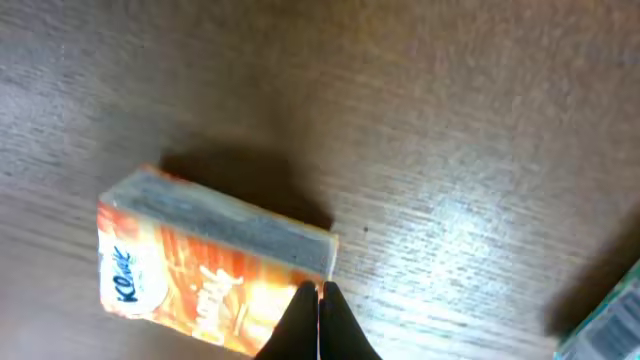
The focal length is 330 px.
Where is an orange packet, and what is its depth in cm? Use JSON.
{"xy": [207, 260], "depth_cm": 10.3}
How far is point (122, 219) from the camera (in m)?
0.102
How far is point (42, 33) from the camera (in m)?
0.106
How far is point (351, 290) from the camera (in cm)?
14.0
